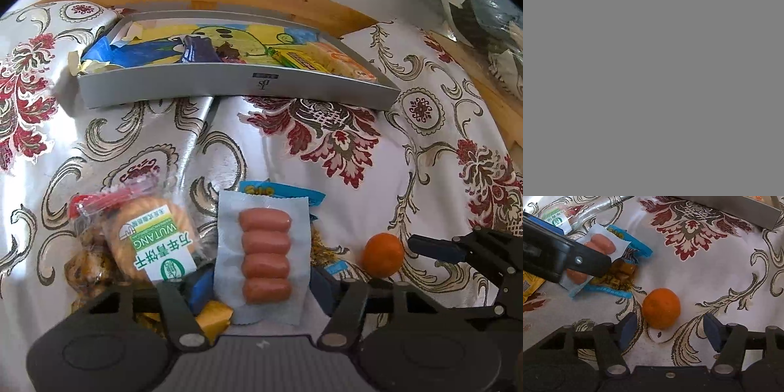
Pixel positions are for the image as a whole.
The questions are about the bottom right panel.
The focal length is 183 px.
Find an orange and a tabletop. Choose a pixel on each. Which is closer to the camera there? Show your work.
Orange: at (661, 308), depth ≈ 15.6 cm
Tabletop: at (717, 263), depth ≈ 20.1 cm
Depths: 15.6 < 20.1
Closer: orange
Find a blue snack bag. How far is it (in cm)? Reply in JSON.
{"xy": [620, 275], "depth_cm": 20.5}
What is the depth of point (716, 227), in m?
0.216
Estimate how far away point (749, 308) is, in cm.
18.2
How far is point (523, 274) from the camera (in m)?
0.163
